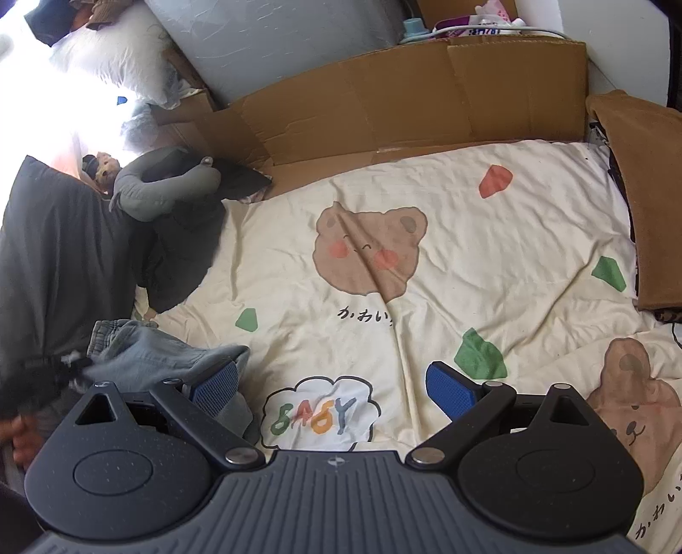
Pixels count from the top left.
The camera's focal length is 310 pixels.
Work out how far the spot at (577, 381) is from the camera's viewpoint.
268 mm

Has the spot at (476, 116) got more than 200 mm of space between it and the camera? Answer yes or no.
yes

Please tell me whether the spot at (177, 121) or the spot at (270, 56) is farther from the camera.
the spot at (177, 121)

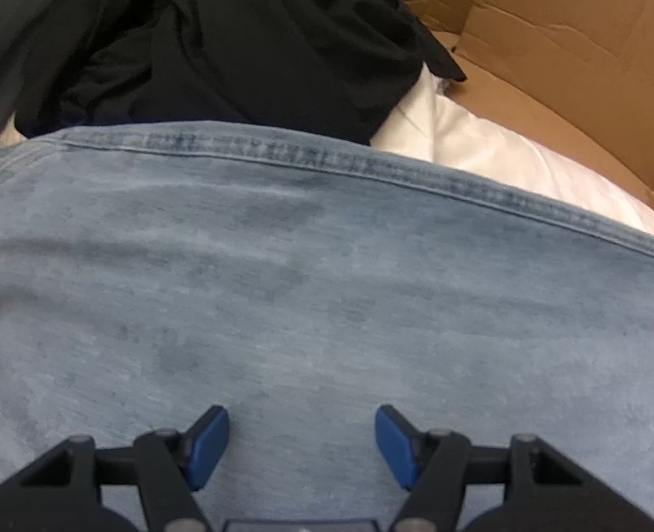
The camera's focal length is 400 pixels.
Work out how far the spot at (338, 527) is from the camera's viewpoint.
58 mm

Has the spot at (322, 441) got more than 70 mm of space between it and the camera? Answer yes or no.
yes

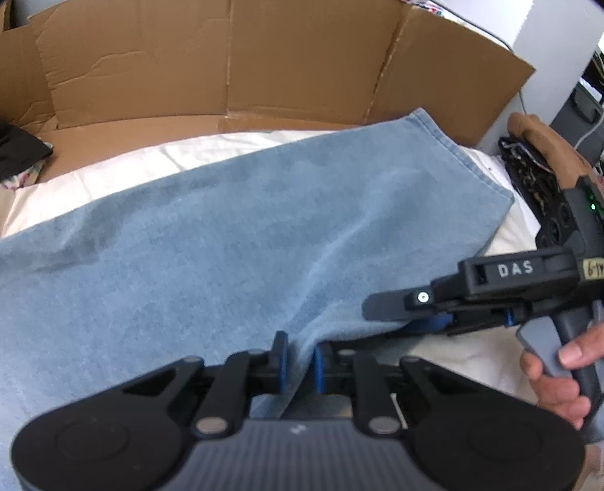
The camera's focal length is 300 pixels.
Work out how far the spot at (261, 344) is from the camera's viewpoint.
194 mm

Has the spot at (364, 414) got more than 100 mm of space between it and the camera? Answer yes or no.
no

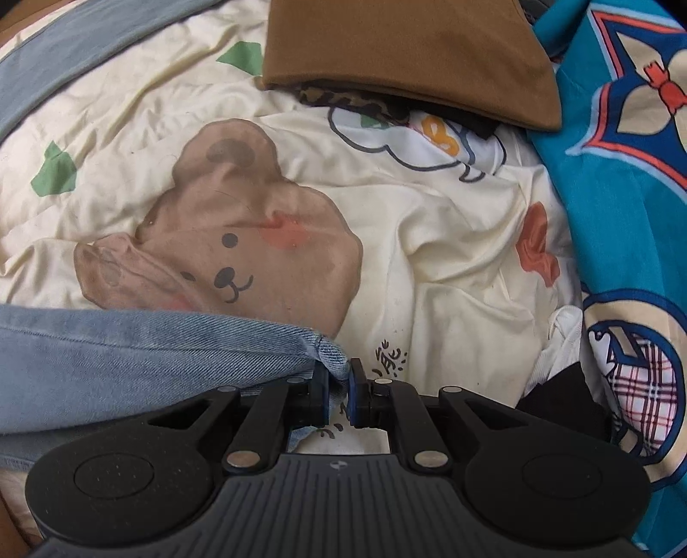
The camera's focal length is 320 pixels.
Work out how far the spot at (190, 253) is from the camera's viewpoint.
206 mm

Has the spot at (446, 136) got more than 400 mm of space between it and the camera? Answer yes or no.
no

